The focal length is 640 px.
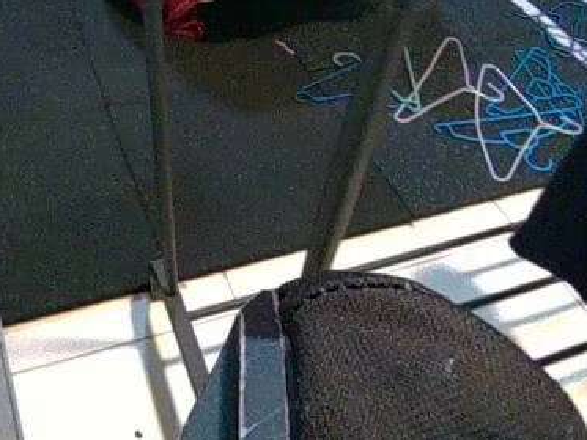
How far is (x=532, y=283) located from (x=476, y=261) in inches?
7.39

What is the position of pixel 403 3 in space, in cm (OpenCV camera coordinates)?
(4.4, -8.8, 26.4)

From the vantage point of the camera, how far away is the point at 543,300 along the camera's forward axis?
113.8 cm

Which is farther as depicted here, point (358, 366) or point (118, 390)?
point (118, 390)

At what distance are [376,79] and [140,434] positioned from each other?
71.6cm

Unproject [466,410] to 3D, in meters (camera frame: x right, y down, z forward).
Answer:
(0.024, 0.026, 0.090)

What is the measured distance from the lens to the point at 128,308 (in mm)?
1008

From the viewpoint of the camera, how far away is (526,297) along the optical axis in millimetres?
1140

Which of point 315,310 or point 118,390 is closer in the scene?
point 315,310

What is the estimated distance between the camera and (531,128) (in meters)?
1.420

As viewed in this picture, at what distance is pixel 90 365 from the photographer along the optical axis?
0.931 metres

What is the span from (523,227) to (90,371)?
0.653 metres

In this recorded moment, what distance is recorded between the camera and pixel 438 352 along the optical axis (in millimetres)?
99

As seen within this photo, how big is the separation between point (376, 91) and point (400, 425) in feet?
0.795

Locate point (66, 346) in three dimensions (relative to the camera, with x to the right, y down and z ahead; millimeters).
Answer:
(-341, 191, 946)

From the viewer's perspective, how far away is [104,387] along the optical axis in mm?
910

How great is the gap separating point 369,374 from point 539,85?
61.93 inches

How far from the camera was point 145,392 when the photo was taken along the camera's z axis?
0.913 metres

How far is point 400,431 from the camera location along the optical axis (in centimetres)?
8.4

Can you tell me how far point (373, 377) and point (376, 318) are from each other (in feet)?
0.047
